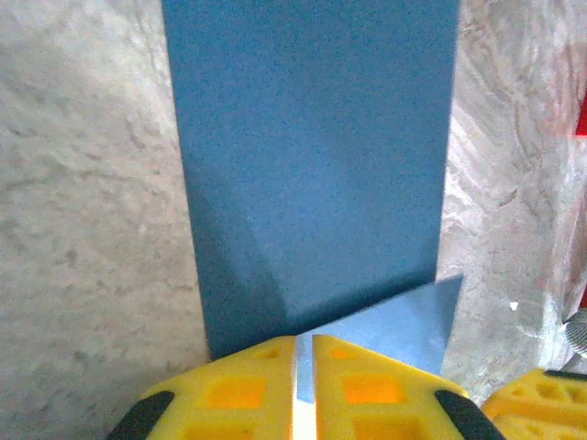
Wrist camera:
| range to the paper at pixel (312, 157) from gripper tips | 51 millimetres |
